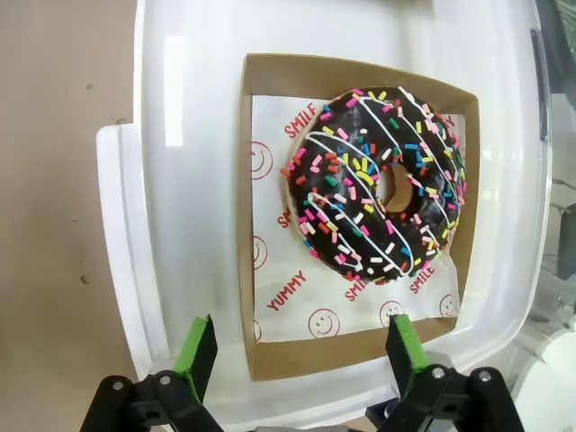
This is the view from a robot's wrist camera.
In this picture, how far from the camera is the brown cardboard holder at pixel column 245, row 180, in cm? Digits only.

14.7

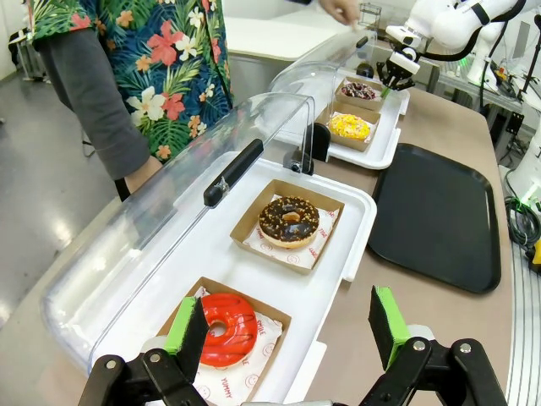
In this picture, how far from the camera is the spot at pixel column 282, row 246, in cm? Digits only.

43.7

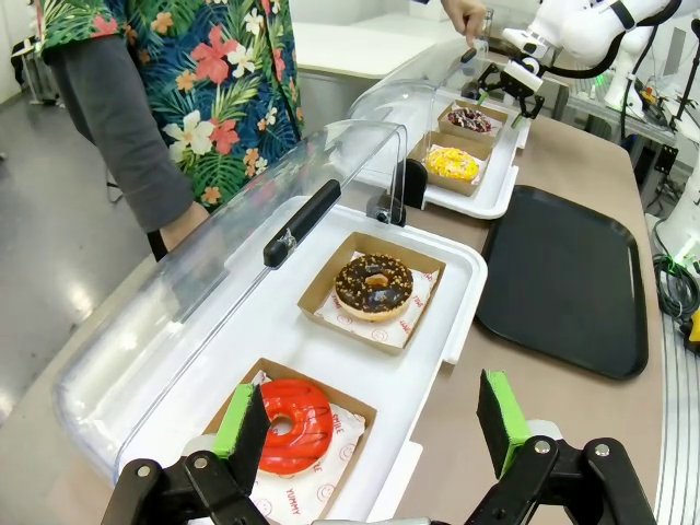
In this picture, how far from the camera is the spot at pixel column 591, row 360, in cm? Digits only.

41.9

